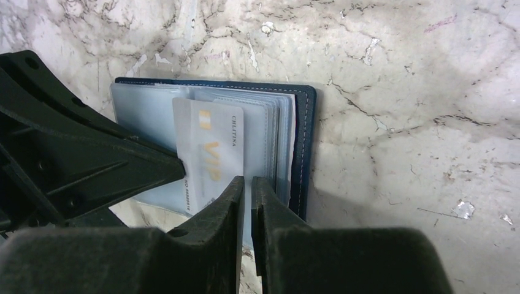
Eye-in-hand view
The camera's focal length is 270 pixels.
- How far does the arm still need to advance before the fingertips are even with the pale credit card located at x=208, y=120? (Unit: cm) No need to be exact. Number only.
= 4
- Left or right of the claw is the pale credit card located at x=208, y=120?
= left
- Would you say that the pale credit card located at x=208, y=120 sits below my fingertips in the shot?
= no
